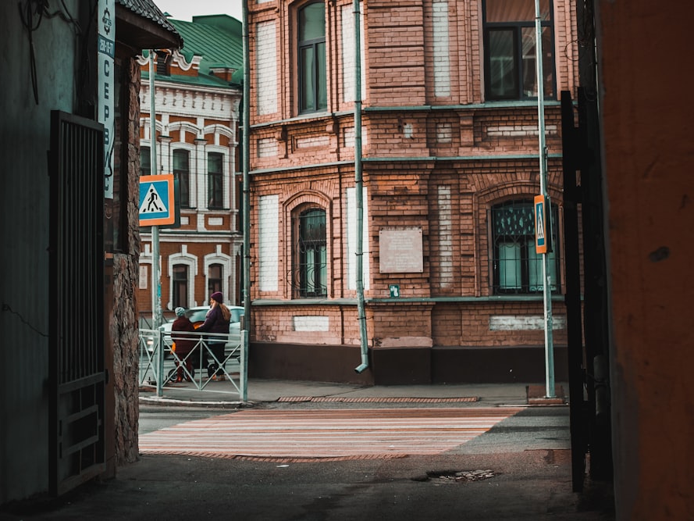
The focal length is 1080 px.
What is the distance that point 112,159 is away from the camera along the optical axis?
9.06 m

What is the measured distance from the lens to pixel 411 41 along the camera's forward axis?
20.1 m

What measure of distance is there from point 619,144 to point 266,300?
17.3 m

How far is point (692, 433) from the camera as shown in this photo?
4705 mm

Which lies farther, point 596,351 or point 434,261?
point 434,261

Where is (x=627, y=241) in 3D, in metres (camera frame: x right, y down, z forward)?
(1.27, -0.08, 4.87)

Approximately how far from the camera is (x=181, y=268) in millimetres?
42304

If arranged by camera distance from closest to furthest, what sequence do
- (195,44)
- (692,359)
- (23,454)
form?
(692,359), (23,454), (195,44)

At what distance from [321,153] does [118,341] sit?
1193cm

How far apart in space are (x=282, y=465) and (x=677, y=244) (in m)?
6.23

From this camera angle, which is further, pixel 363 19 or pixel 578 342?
pixel 363 19

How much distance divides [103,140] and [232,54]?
128 ft

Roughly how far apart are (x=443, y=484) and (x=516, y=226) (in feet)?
38.7

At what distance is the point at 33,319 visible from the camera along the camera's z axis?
7.73 metres

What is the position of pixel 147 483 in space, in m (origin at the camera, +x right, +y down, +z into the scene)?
(-1.67, 1.87, 9.04)

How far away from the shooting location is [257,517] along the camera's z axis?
7462mm

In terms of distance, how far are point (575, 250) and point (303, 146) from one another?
14.1 metres

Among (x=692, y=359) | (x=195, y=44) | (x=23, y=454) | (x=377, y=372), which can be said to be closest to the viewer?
(x=692, y=359)

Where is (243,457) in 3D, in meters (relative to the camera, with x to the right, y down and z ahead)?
(-1.05, 2.00, 10.91)

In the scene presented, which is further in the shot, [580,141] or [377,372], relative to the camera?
[377,372]

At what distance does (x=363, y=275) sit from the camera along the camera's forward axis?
20.3 metres

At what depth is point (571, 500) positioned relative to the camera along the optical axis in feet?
24.7

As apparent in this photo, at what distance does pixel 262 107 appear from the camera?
22154mm
